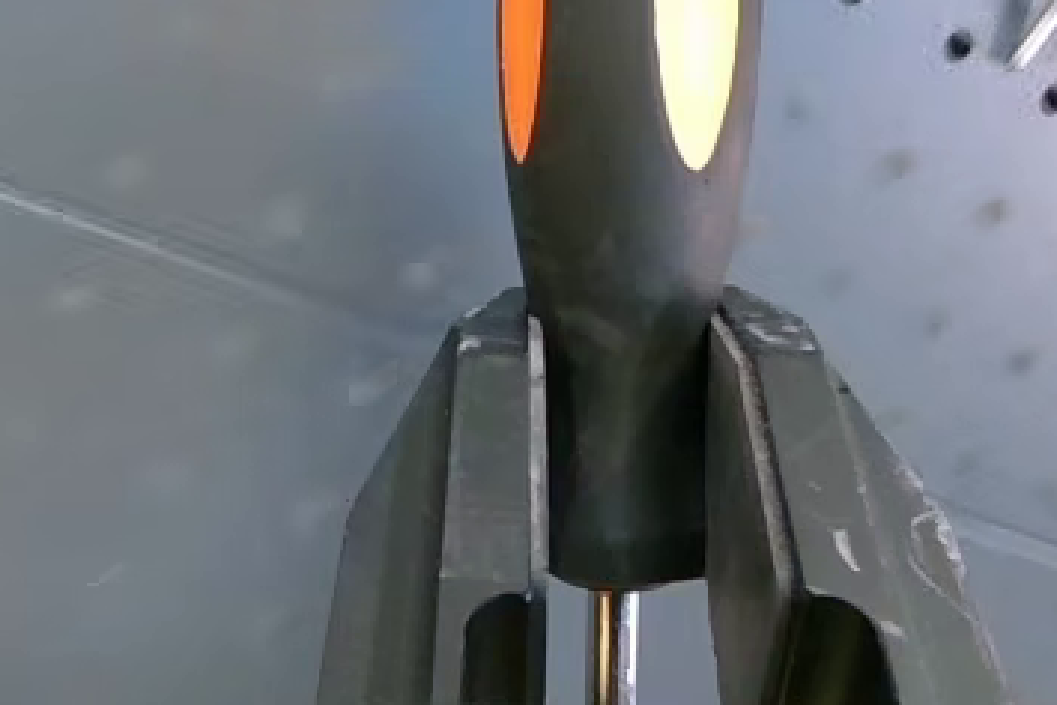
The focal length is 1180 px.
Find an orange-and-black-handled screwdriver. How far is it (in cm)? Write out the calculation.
Location: (628, 55)
Edge pixels: (503, 128), (750, 128)
Size in pixels = 750 - 503 = 247 px
Real size ≈ 2.4 cm
Depth = focal length · real size / size in pixels = 1180 · 2.4 / 247 = 11.5 cm
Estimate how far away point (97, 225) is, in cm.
18.0
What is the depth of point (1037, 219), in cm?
22.5
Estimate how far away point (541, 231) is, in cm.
11.3
